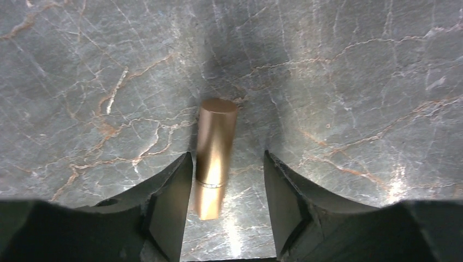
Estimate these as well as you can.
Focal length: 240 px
Q: What's the minimum gripper opening that fits around the shiny rose-gold tube at (219, 110), in millimeters? Format: JSON
A: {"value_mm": 20}
Q: What distance is the shiny rose-gold tube at (219, 110) from the camera at, in millimeters? Format: JSON
A: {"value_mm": 125}
